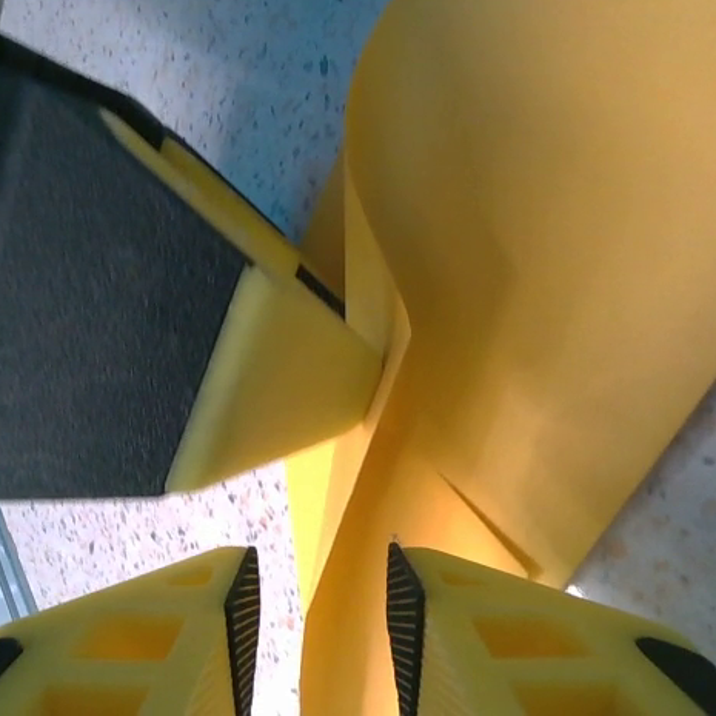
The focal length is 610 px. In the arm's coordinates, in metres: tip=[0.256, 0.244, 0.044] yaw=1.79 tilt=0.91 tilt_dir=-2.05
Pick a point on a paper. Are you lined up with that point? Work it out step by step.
Paper: at (559, 239)
Spot straight below the gripper: (451, 536)
Offset right in the image ≈ 0.024 m
Offset up in the image ≈ 0.055 m
Image right, in the arm's axes = (cos(yaw), sin(yaw)) = (cos(1.79), sin(1.79)) = (-0.217, 0.976)
Image up, in the arm's axes = (-sin(yaw), cos(yaw)) = (-0.976, -0.217)
Move = offset right × image right + offset up × image up = 0.024 × (-0.217, 0.976) + 0.055 × (-0.976, -0.217) = (-0.059, 0.011) m
Target = tip + move = (0.256, 0.244) + (-0.059, 0.011) = (0.197, 0.255) m
Length of the move = √((-0.059)² + 0.011²) = 0.060 m
Lined up (within 0.02 m)? 0.060 ≥ 0.02, so no
